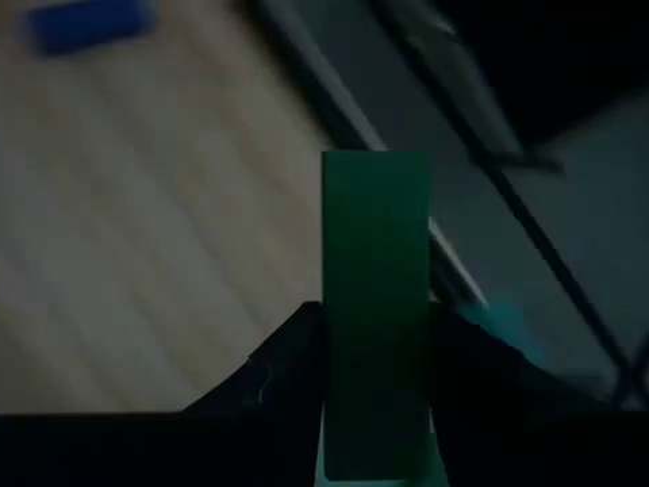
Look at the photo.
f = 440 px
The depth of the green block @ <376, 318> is 10 cm.
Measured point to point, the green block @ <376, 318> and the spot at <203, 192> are 24 cm apart.
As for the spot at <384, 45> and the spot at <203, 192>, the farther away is the spot at <384, 45>.
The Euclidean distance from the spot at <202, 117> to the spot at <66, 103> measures 9 cm.
